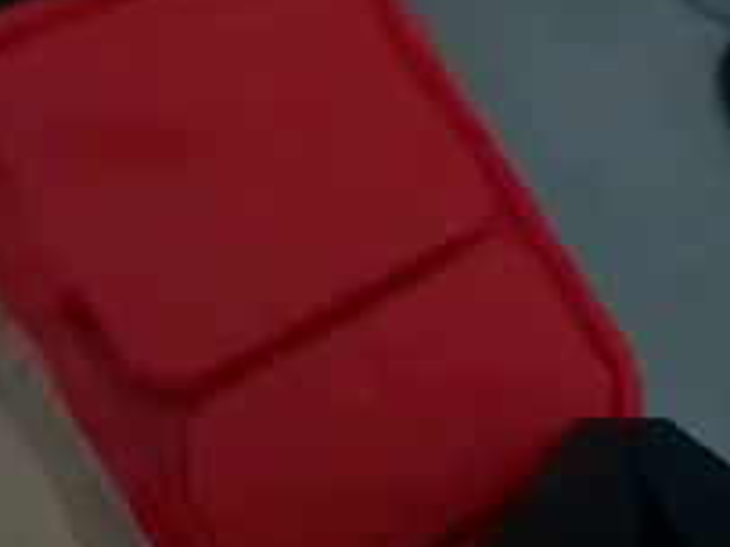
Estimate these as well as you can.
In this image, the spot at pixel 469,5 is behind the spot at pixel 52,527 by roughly 115 centimeters.
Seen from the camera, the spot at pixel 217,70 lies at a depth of 11 centimeters.
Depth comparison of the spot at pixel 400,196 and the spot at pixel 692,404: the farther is the spot at pixel 692,404.
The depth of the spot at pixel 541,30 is 133 centimeters.
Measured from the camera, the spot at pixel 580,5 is 135 centimeters away.
